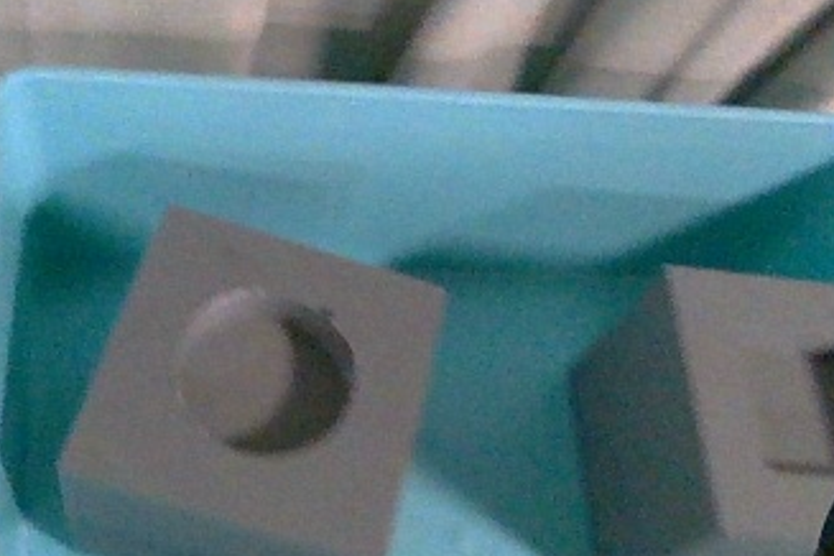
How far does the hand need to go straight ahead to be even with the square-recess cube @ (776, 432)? Something like 17.5 cm.
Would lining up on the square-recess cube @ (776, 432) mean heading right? Yes
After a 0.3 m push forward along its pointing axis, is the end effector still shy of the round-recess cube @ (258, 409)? No
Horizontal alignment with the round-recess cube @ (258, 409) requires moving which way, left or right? I'm going with left.
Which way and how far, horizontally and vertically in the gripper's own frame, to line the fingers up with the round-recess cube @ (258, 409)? Aligning the claw with the round-recess cube @ (258, 409) in the gripper frame takes 1.7 cm to the left and 10.4 cm down.
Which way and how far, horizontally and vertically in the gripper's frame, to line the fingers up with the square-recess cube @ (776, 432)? You'd move 14.4 cm to the right and 12.8 cm down.
